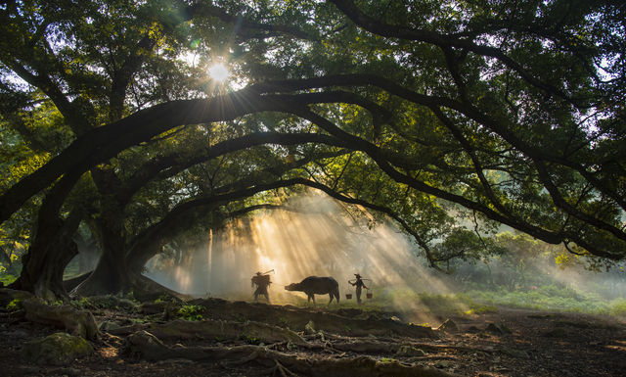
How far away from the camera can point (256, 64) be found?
11.6 metres

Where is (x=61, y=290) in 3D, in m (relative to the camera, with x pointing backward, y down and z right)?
(-9.54, 2.76, -6.82)

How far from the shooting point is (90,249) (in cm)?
3575

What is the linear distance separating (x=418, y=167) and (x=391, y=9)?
399 cm

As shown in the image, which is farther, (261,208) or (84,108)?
(261,208)

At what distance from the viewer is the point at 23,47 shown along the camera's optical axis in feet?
26.9

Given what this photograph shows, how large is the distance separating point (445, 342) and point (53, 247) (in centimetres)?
1002

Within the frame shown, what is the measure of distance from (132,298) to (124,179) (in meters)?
4.93

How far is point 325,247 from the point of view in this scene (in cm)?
4038

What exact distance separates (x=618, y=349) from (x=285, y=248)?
1494 inches

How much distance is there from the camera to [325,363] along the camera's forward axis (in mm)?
4773

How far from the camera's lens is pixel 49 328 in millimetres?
5914

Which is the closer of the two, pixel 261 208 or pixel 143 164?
pixel 143 164

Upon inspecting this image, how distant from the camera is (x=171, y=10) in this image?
33.0 feet

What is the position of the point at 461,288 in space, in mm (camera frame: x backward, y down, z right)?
(-31156, 8829, 13114)

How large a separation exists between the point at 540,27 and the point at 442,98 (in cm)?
227

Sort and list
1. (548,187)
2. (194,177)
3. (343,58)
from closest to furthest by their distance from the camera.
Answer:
(548,187) < (343,58) < (194,177)

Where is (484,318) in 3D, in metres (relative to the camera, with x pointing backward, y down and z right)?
(-13.98, 5.17, 6.82)

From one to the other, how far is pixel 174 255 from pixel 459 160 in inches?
1457

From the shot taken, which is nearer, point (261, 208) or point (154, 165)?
point (154, 165)

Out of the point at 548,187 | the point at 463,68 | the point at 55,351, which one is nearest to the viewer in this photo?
the point at 55,351

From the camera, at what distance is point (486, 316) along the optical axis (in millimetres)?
14758

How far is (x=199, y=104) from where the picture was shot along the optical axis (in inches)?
335
